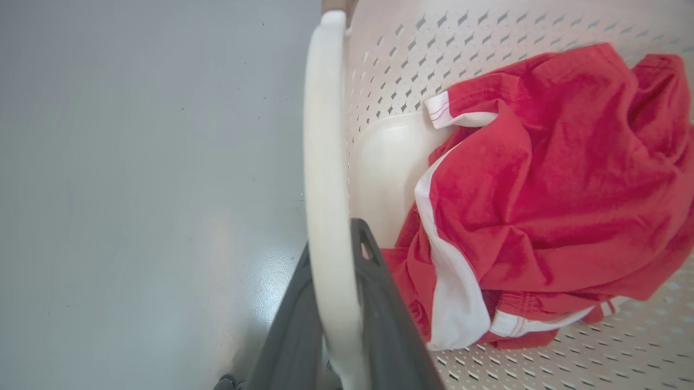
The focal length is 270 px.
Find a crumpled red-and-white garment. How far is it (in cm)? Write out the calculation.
Location: (542, 189)
Edge pixels: (516, 63), (562, 326)
Size in pixels = √((562 - 516)² + (326 - 63)²) = 267 px
Real size ≈ 17.1 cm
Depth = focal length · real size / size in pixels = 270 · 17.1 / 267 = 17.3 cm
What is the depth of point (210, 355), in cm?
37.3
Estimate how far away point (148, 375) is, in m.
0.363
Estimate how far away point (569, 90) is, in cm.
16.0
